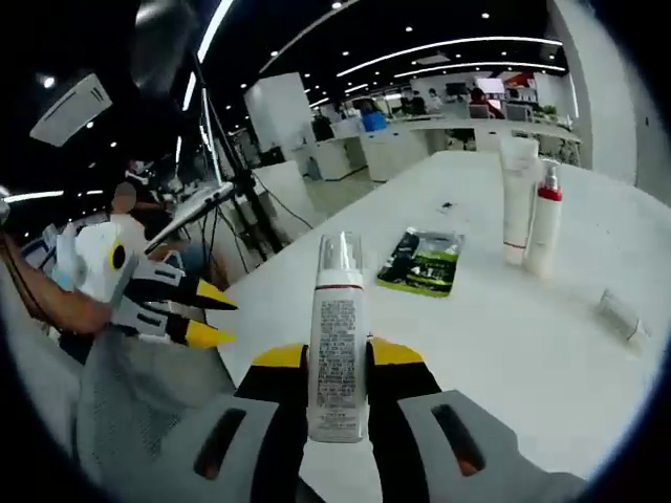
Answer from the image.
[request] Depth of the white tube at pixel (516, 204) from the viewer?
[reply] Roughly 21.8cm
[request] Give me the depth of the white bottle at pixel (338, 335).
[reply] Roughly 10.2cm
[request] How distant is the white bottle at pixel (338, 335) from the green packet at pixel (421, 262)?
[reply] Roughly 26.8cm
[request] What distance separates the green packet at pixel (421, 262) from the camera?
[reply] Roughly 33.3cm
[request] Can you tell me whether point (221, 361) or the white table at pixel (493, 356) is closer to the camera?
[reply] The white table at pixel (493, 356)
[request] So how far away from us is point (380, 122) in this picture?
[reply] Roughly 266.9cm
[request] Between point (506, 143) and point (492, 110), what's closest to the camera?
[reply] Point (506, 143)
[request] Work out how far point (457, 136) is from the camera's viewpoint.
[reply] Roughly 288.6cm
